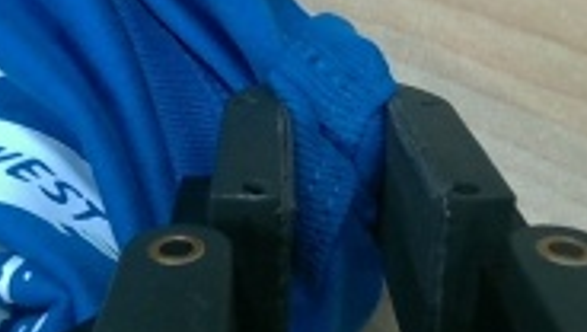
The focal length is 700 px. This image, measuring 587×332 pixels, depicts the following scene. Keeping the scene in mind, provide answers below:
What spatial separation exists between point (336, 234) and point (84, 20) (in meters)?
0.045

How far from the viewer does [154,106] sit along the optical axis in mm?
99

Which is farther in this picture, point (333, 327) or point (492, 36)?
point (492, 36)

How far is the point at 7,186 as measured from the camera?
0.091m

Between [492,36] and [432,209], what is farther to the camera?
[492,36]

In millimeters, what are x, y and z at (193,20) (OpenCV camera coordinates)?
(-15, -22, 104)

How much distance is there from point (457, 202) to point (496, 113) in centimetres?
6.6

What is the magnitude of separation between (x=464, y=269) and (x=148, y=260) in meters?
0.034

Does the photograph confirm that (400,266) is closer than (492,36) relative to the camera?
Yes

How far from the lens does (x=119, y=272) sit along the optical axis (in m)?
0.066

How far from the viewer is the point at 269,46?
9.5cm

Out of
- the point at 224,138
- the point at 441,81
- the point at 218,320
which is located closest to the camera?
the point at 218,320

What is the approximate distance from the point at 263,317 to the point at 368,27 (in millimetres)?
84

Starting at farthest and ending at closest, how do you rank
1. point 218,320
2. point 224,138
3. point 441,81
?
point 441,81
point 224,138
point 218,320

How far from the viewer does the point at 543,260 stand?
69mm

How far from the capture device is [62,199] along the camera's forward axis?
94mm

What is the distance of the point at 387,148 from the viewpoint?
93 millimetres

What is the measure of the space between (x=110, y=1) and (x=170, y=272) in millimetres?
48

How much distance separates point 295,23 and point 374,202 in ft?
0.093

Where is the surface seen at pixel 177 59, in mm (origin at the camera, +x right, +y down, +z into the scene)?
(-18, -16, 103)

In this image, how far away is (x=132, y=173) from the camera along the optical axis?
3.85 inches

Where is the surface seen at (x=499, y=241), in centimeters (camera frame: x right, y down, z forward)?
(2.2, 0.8, 7.5)

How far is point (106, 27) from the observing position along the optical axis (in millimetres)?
95
